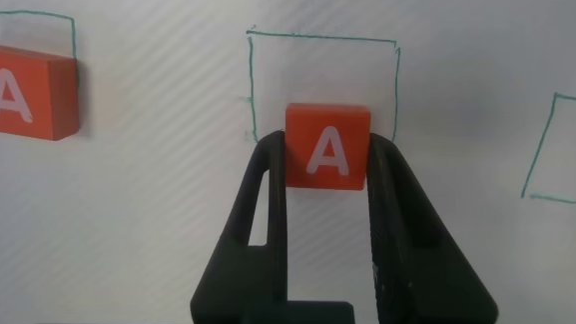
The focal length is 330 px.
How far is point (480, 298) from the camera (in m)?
0.068
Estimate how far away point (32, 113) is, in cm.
11.6
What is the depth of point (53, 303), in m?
0.167
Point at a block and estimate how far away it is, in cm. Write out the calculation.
Location: (30, 84)
Edge pixels: (31, 51), (31, 136)
Apparent span = 136 - 51 = 85 px
True span ≈ 3.0 cm
Depth = focal length · true span / apparent span = 330 · 3.0 / 85 = 11.6 cm
